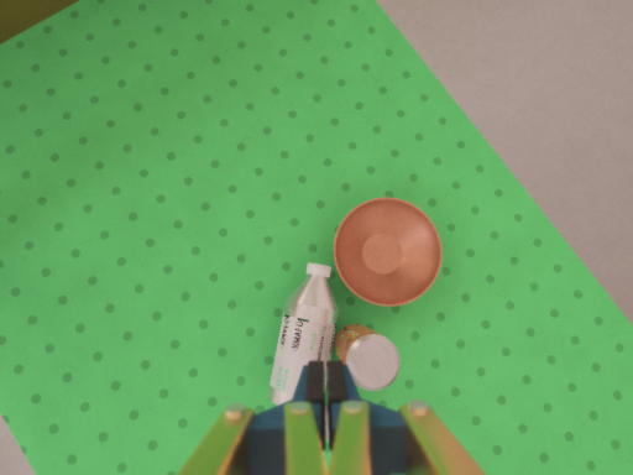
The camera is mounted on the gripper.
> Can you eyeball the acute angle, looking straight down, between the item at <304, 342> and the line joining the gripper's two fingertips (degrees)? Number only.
78
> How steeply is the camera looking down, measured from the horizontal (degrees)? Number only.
81
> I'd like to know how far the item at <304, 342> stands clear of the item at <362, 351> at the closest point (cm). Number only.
0.5
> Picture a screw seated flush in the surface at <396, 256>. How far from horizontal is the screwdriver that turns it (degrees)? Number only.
88
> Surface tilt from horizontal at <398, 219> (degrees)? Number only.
38
